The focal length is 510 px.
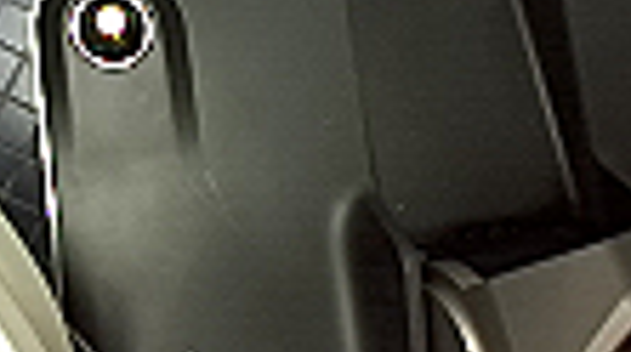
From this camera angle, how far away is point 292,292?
0.353m

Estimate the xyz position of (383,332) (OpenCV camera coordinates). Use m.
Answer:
(0.045, 0.106, 0.348)

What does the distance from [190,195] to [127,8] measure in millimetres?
132

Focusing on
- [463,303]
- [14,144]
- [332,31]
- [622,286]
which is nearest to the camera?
[622,286]

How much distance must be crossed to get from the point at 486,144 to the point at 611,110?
0.104 m

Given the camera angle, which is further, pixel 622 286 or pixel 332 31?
pixel 332 31

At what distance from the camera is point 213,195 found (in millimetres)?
345

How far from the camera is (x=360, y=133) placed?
14.99 inches

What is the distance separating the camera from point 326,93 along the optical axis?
1.241 ft

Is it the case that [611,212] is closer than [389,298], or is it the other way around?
[389,298]

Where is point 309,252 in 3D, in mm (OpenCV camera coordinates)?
(-5, 54, 359)

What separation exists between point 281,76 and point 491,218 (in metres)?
0.208

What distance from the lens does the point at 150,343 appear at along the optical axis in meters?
0.321

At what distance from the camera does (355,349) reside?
0.357m

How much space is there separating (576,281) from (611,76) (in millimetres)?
266

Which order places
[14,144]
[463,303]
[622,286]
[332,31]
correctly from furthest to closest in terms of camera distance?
1. [14,144]
2. [332,31]
3. [463,303]
4. [622,286]

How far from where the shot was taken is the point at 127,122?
1.087 feet

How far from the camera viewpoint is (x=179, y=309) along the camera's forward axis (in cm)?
32.9

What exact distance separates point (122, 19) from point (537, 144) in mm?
346

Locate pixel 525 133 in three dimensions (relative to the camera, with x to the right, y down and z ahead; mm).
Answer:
(175, -36, 453)

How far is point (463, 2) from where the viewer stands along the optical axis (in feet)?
1.533

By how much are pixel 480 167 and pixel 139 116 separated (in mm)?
274

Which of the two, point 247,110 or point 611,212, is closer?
point 247,110
